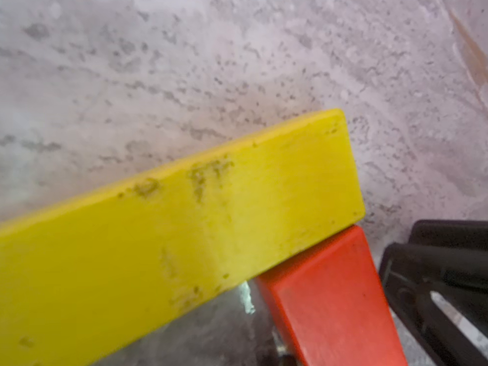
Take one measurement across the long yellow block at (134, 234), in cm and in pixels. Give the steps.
Physical size: about 2.9 cm
Edges: (110, 185), (176, 317)
Apparent size = sqrt((176 - 110)^2 + (317 - 185)^2) = 148 px
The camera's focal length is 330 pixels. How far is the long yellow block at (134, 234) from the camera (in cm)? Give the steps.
Depth = focal length * physical size / apparent size = 330 * 2.9 / 148 = 6.5 cm
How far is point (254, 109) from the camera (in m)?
0.09
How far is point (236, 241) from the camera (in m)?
0.07
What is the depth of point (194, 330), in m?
0.09
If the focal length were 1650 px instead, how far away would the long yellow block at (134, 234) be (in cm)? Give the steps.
Depth = focal length * physical size / apparent size = 1650 * 2.9 / 148 = 32.3 cm
